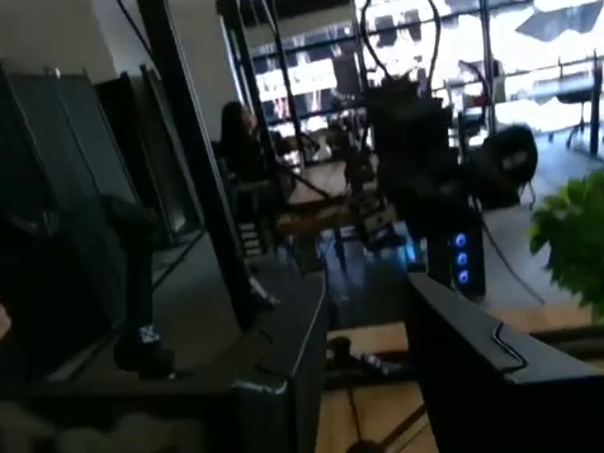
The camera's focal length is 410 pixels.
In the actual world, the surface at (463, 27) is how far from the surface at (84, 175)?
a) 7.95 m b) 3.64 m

b)

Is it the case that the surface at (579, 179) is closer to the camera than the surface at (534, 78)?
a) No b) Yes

b)

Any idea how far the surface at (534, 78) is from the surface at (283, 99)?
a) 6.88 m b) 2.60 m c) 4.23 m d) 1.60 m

b)

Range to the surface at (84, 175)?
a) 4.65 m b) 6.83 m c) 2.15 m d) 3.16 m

d)

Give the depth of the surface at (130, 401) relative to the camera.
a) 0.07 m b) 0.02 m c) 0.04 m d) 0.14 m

c)

